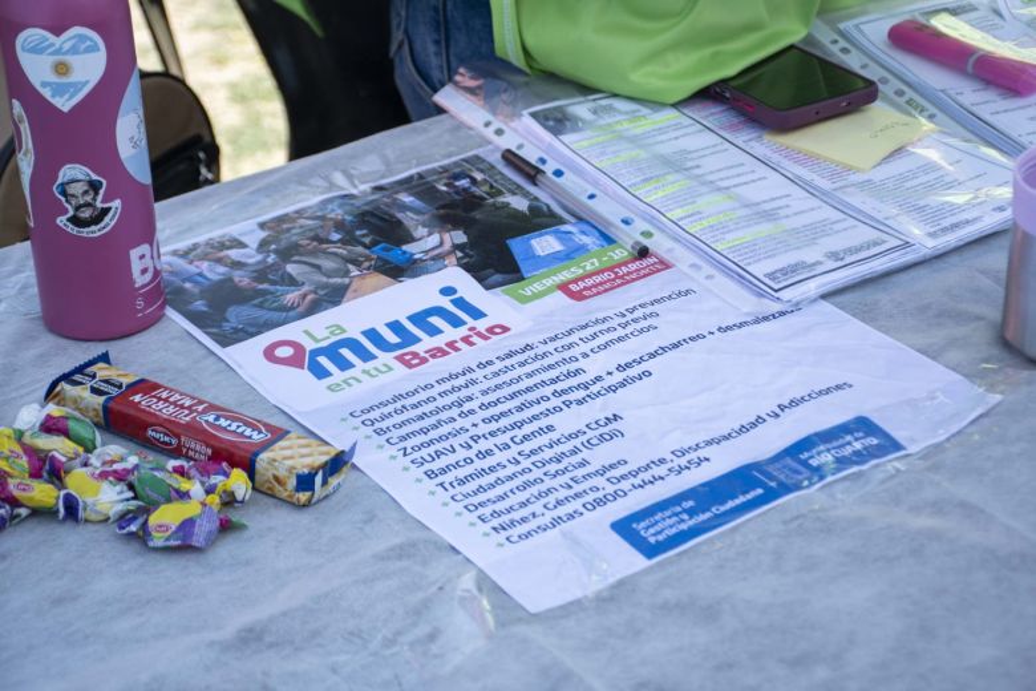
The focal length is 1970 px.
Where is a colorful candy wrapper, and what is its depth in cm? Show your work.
Position in the image: (59, 424)
Endpoints: (19, 411), (100, 437)
Span in the image = √((100 - 19)² + (437 - 411)²) = 85 px
Physical span ≈ 4.0 cm
Depth = focal length × physical span / span in the image = 1970 × 4.0 / 85 = 92.7 cm
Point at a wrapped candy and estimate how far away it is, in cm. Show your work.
Position in the image: (181, 525)
Endpoints: (141, 530), (218, 521)
Span in the image = √((218 - 141)² + (530 - 521)²) = 78 px
Physical span ≈ 3.4 cm
Depth = focal length × physical span / span in the image = 1970 × 3.4 / 78 = 85.9 cm
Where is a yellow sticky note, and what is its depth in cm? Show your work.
Position in the image: (856, 137)
Endpoints: (769, 140), (934, 129)
Span in the image = √((934 - 769)² + (140 - 129)²) = 165 px
Physical span ≈ 9.7 cm
Depth = focal length × physical span / span in the image = 1970 × 9.7 / 165 = 115.8 cm
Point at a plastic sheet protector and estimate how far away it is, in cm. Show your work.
Position in the image: (543, 376)
Endpoints: (172, 283), (955, 429)
Span in the image = √((955 - 172)² + (429 - 283)²) = 796 px
Physical span ≈ 39.4 cm
Depth = focal length × physical span / span in the image = 1970 × 39.4 / 796 = 97.5 cm
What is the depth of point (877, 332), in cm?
101.1
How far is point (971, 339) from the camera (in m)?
1.01
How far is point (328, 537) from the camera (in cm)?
88.3
